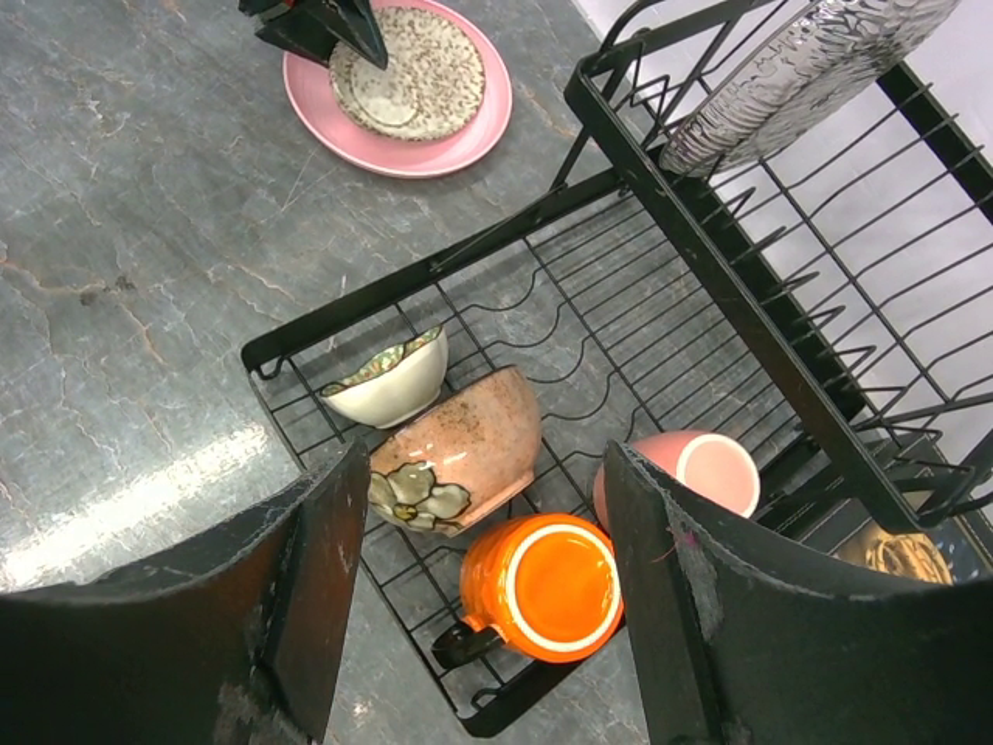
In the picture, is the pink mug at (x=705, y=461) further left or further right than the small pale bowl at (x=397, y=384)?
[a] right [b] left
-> a
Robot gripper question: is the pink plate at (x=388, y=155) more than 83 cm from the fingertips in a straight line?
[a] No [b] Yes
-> a
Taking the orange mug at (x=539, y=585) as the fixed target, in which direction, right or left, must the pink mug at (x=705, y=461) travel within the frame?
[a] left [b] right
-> a
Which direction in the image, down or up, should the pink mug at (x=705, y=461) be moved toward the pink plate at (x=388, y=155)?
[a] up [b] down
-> a
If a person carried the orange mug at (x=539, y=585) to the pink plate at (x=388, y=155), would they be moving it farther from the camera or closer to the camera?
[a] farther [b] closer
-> a
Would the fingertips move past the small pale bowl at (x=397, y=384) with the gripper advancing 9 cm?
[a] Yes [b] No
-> b
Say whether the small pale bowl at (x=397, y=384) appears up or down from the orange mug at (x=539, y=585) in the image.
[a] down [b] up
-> b
